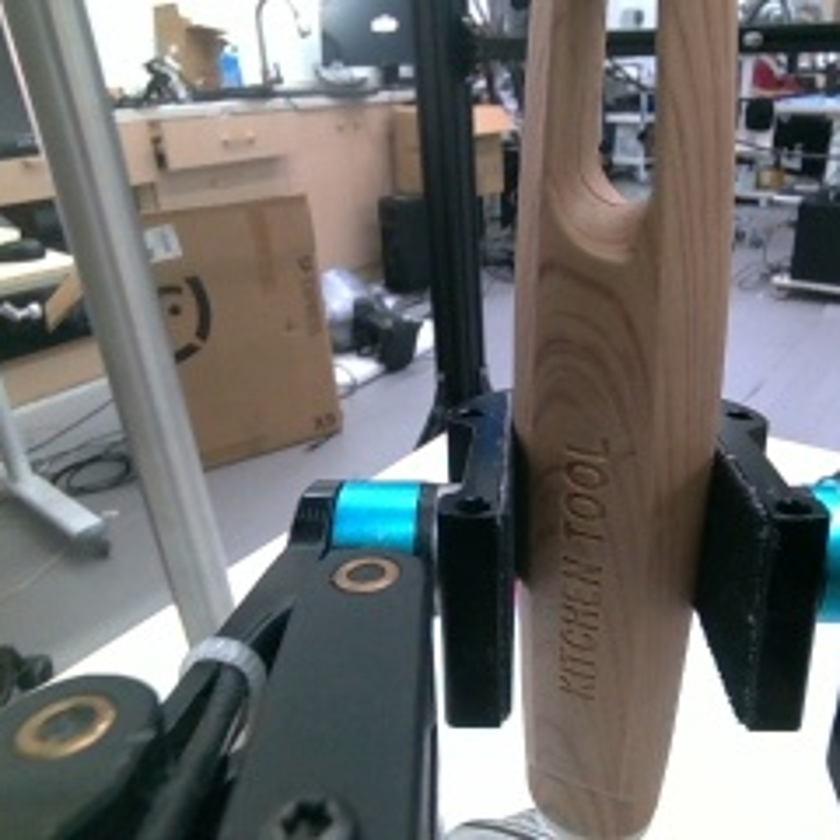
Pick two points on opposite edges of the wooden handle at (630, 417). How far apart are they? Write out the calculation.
Actual size: about 2.4 cm
Edges: (516, 413), (715, 421)
Apparent size = sqrt((715 - 516)^2 + (421 - 413)^2) = 199 px
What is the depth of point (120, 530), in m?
1.729
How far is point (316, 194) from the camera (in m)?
3.062
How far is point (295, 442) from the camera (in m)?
2.082
